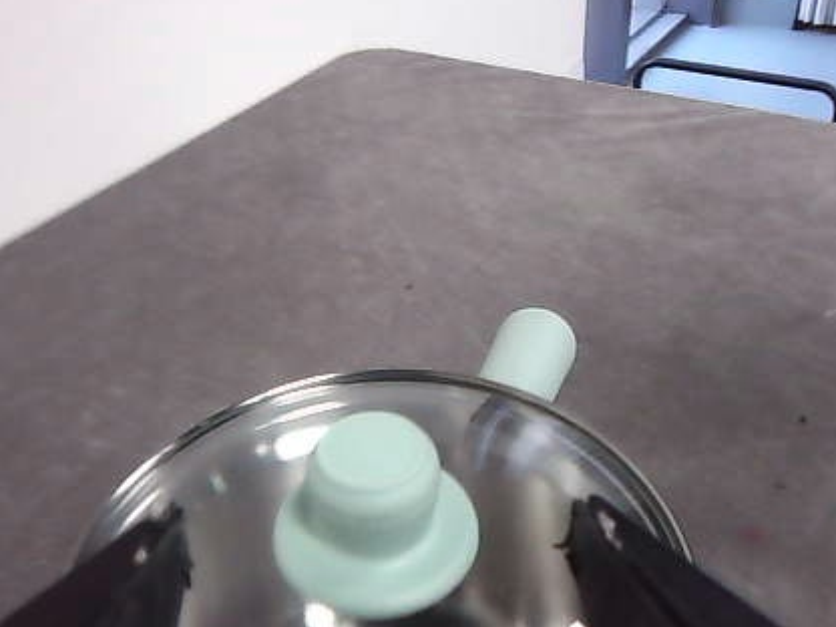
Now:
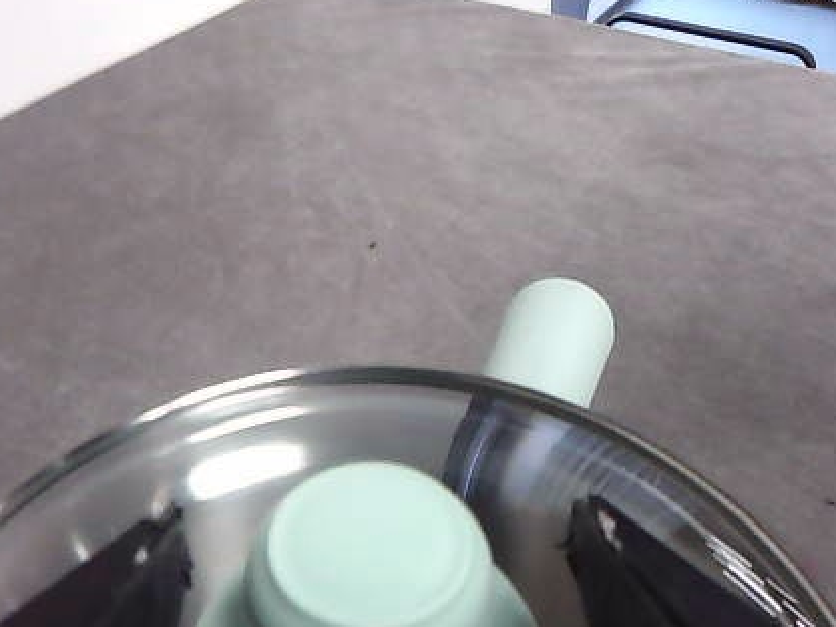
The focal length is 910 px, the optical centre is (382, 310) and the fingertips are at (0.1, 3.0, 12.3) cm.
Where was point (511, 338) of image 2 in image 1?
[497, 352]
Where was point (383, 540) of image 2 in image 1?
[378, 447]
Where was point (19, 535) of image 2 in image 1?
[180, 467]
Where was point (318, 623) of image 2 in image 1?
[342, 487]
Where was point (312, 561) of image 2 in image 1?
[339, 457]
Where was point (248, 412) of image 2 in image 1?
[310, 403]
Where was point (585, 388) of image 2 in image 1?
[550, 388]
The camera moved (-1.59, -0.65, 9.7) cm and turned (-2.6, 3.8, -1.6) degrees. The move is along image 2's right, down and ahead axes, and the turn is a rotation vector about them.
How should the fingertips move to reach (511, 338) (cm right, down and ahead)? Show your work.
In image 1: (497, 352)
Lens distortion: small
With the camera's turn undone = (497, 352) rotated by (2.6, -3.8, 1.6) degrees = (435, 313)
Disparity in x = 435 - 511 = -76 px
Pixels from centre = 435 - 382 = 53 px
Depth = (focal length × move right - pixels from centre × move ahead) / disparity = (910 × (-1.59) - 53 × 9.7) / (-76) = (-1446.9 - 514.1) / (-76) = -1961 / (-76) = 25.8 cm
Right of the camera = (x - centre x) × depth / focal length = (511 - 382) × 25.8 / 910 = 3.7 cm
Down from the camera = (y - centre y) × depth / focal length = (338 - 310) × 25.8 / 910 = 0.8 cm
Offset = (right, down, depth) - fingertips = (3.7, 0.8, 25.8) - (0.1, 3.0, 12.3) = (3.6, -2.2, 13.5) cm
Would closing now pinch that exact spot? no
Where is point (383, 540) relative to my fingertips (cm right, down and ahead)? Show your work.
In image 1: (378, 447)
Lens distortion: small
With the camera's turn undone = (378, 447) rotated by (2.6, -3.8, 1.6) degrees = (314, 404)
Disparity in y = 404 - 540 = -136 px
Pixels from centre = 404 - 310 = 94 px
Depth = (focal length × move down - pixels from centre × move ahead) / disparity = (910 × (-0.65) - 94 × 9.7) / (-136) = (-591.5 - 911.8) / (-136) = -1503.3 / (-136) = 11.1 cm
Right of the camera = (x - centre x) × depth / focal length = (383 - 382) × 11.1 / 910 = 0.0 cm
Down from the camera = (y - centre y) × depth / focal length = (540 - 310) × 11.1 / 910 = 2.8 cm
Offset = (right, down, depth) - fingertips = (0.0, 2.8, 11.1) - (0.1, 3.0, 12.3) = (-0.1, -0.2, -1.2) cm
Would closing now pinch that exact spot? yes
